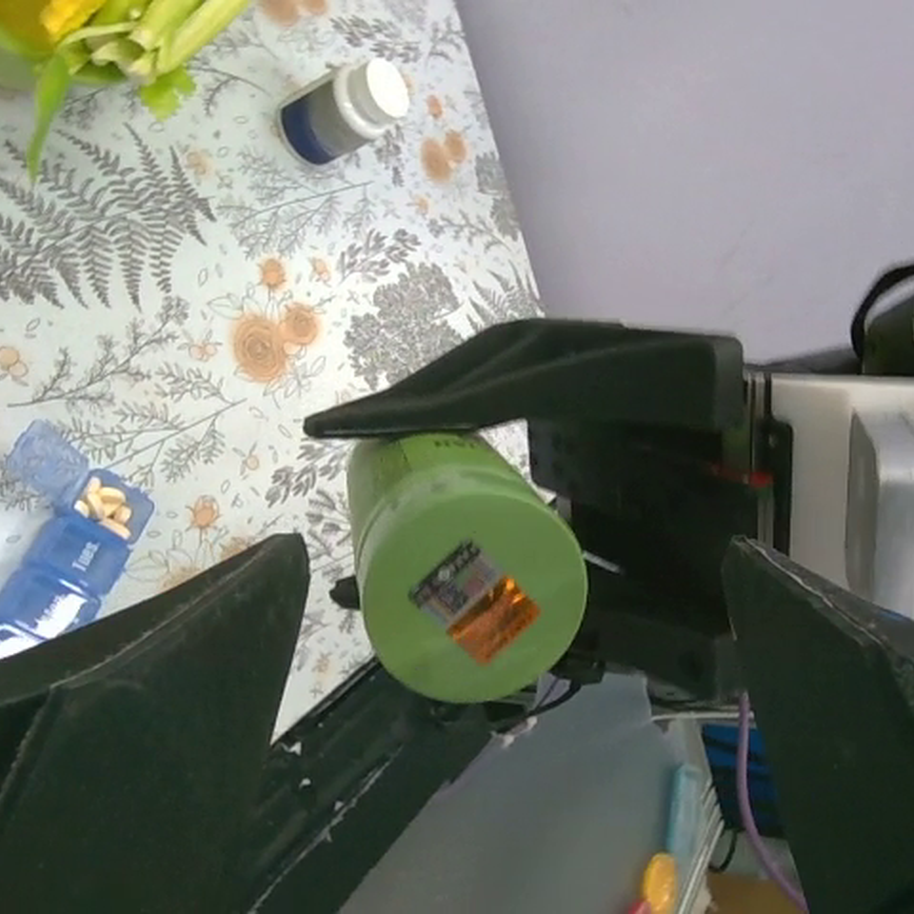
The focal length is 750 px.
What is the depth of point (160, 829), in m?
0.090
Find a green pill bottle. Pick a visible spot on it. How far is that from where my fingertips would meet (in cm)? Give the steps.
Where the fingertips would meet: pixel (515, 554), depth ≈ 14.9 cm
Green pill bottle: pixel (471, 576), depth ≈ 15.9 cm
Ahead = object depth − fingertip depth = 15.9 − 14.9 = 1.0 cm
Right of the fingertips ≈ -0.9 cm
Down from the fingertips ≈ 0.6 cm
Distance = √(ahead² + right² + down²) = √(1.0² + (-0.9)² + 0.6²) = 1.5 cm
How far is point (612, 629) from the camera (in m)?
0.213
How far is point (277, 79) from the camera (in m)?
0.531
